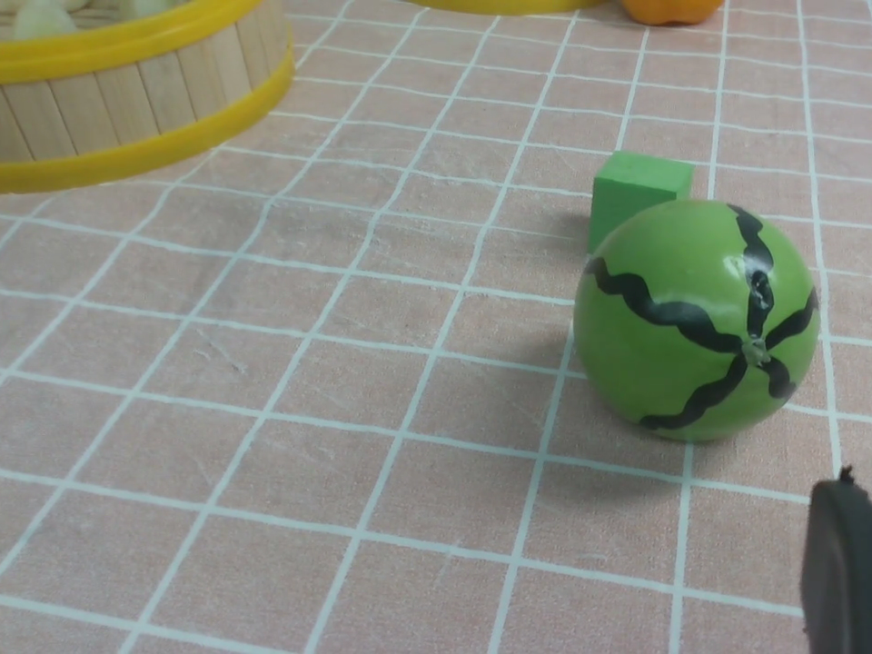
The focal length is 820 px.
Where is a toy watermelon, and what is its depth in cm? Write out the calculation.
Pixel: (697, 316)
Opposite edges: (586, 266), (806, 372)
Apparent size = sqrt((806 - 586)**2 + (372 - 266)**2) = 244 px
Actual size ~ 7.2 cm
Distance from the camera = focal length * actual size / apparent size = 820 * 7.2 / 244 = 24.2 cm
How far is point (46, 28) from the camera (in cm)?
36.9
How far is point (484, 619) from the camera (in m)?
0.228
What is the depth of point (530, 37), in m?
0.505
